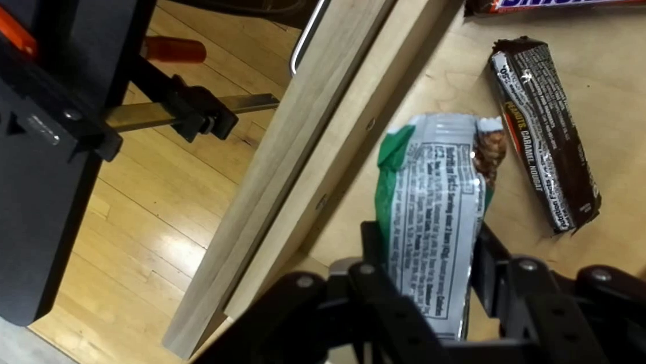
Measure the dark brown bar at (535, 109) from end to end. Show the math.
Physical size ≈ 12.0 cm
Edges: (511, 39), (578, 229)
Size in pixels = √((578 - 511)² + (229 - 39)²) = 201 px
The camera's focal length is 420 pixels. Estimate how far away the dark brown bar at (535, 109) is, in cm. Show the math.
Depth = focal length × physical size / size in pixels = 420 × 12.0 / 201 = 25.1 cm
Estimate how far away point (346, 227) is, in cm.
32.0
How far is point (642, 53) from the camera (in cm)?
24.7
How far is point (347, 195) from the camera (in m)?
0.312
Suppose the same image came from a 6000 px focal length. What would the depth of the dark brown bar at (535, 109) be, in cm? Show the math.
Depth = focal length × physical size / size in pixels = 6000 × 12.0 / 201 = 358.2 cm
